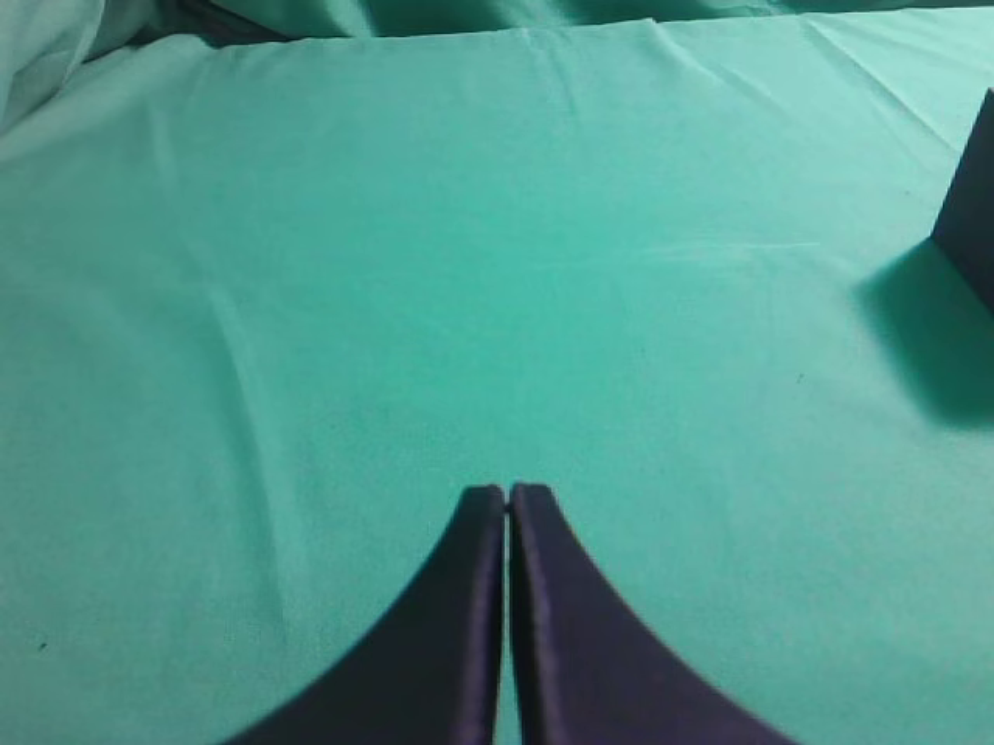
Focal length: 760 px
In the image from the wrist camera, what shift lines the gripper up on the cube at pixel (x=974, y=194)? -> 8.5in right and 0.4in up
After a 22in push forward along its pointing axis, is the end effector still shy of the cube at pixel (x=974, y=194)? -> no
